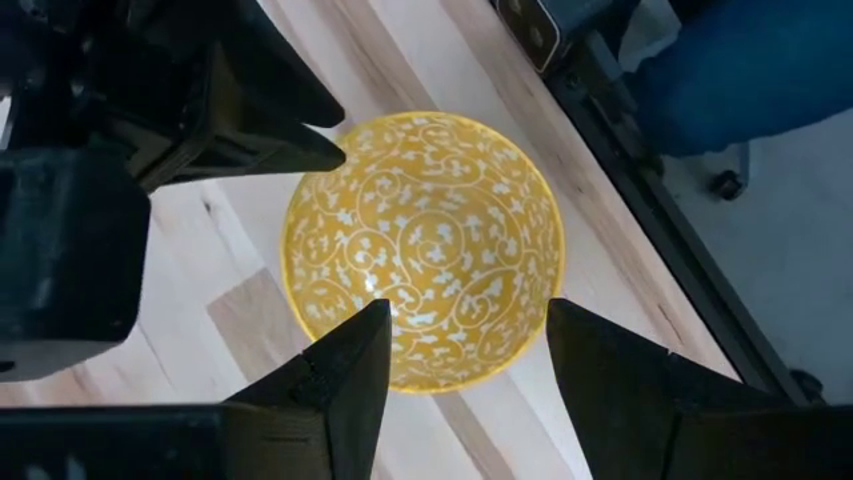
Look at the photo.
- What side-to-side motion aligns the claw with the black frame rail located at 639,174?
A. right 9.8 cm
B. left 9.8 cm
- A
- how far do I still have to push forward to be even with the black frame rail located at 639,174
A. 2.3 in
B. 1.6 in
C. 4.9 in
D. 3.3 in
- C
